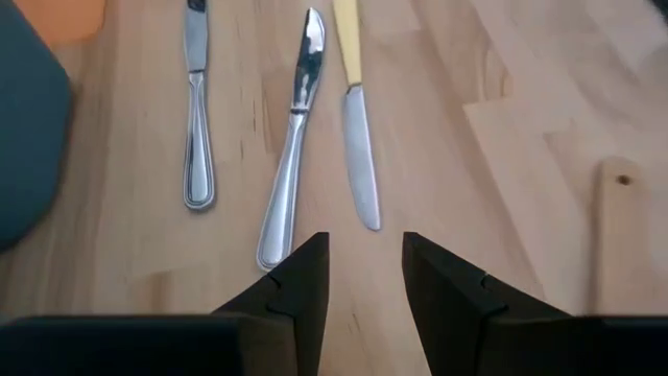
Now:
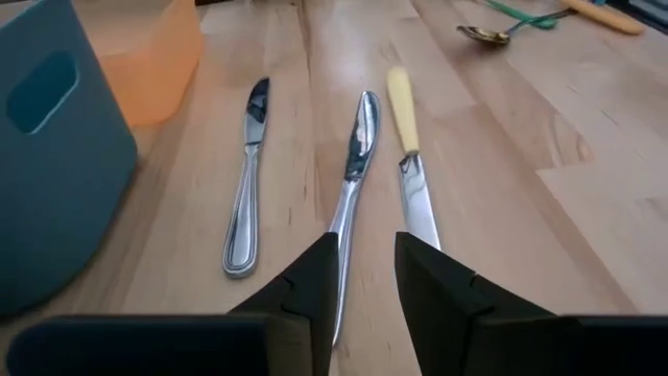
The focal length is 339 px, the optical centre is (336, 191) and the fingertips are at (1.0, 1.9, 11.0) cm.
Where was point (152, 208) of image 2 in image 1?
[102, 142]
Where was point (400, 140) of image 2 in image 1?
[344, 69]
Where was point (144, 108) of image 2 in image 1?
[64, 25]
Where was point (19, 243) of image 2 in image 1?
out of view
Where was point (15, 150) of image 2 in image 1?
out of view
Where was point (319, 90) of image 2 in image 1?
[263, 6]
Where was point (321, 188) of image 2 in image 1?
[270, 120]
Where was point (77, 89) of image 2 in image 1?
out of view
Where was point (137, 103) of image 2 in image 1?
[53, 19]
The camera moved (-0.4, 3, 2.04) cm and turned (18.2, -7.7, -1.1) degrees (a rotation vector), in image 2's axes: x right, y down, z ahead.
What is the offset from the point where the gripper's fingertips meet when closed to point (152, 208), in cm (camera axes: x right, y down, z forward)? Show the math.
In image 1: (102, 142)
Lens distortion: small
Without the rotation = (102, 142) rotated by (-18.2, 7.7, 1.1) degrees = (163, 247)
Disparity in y = 247 - 208 = 39 px
Pixels from centre = 247 - 191 = 56 px
Depth = (focal length * move down - pixels from centre * move ahead) / disparity = (339 * 3 - 56 * 2.04) / 39 = (1017 - 114.24) / 39 = 902.76 / 39 = 23.1 cm
Right of the camera = (x - centre x) * depth / focal length = (152 - 336) * 23.1 / 339 = -12.5 cm
Down from the camera = (y - centre y) * depth / focal length = (208 - 191) * 23.1 / 339 = 1.2 cm
Offset = (right, down, depth) - fingertips = (-12.5, 1.2, 23.1) - (1.0, 1.9, 11.0) = (-13.5, -0.7, 12.1) cm
Is that point where the fingertips would close? no
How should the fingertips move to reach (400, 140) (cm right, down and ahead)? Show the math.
In image 1: (344, 69)
Lens distortion: small
Without the rotation = (344, 69) rotated by (-18.2, 7.7, 1.1) degrees = (390, 182)
Disparity in y = 182 - 140 = 42 px
Pixels from centre = 182 - 191 = -9 px
Depth = (focal length * move down - pixels from centre * move ahead) / disparity = (339 * 3 - (-9) * 2.04) / 42 = (1017 - (-18.36)) / 42 = 1035.36 / 42 = 24.7 cm
Right of the camera = (x - centre x) * depth / focal length = (400 - 336) * 24.7 / 339 = 4.7 cm
Down from the camera = (y - centre y) * depth / focal length = (140 - 191) * 24.7 / 339 = -3.7 cm
Offset = (right, down, depth) - fingertips = (4.7, -3.7, 24.7) - (1.0, 1.9, 11.0) = (3.7, -5.6, 13.7) cm
Is that point where the fingertips would close? no
